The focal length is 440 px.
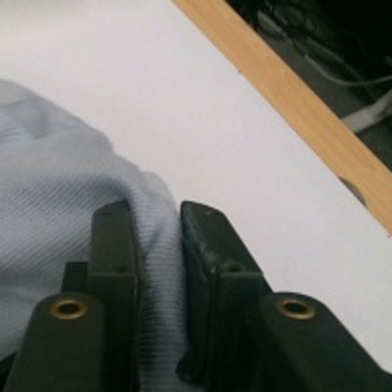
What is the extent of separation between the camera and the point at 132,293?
0.076 meters

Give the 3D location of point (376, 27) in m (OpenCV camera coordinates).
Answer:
(0.635, -0.605, 1.738)

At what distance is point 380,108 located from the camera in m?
1.708

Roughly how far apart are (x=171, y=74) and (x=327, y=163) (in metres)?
0.173

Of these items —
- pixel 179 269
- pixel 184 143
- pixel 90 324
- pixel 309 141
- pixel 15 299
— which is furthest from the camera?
pixel 309 141

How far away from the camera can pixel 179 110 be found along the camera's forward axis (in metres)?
0.379

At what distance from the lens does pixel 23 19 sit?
0.356 meters

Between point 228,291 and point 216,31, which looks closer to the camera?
point 228,291

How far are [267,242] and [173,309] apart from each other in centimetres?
26.1

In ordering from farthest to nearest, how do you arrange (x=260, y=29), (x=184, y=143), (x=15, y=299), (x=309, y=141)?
(x=260, y=29)
(x=309, y=141)
(x=184, y=143)
(x=15, y=299)

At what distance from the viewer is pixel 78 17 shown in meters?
0.385

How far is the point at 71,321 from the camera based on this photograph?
0.063m

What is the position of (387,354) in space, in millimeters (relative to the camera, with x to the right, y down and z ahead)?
(135, 115, 343)

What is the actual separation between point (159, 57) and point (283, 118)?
0.419 feet

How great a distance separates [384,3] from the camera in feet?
5.545

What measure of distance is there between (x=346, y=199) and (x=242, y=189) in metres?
0.103

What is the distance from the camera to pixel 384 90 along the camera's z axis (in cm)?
176.3

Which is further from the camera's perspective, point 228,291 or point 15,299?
point 15,299

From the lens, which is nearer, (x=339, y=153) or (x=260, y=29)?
(x=339, y=153)

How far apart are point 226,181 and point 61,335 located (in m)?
0.305

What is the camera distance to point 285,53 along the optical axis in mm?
1783

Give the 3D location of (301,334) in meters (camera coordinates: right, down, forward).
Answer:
(0.014, 0.019, 0.065)

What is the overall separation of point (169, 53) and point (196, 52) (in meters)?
0.030
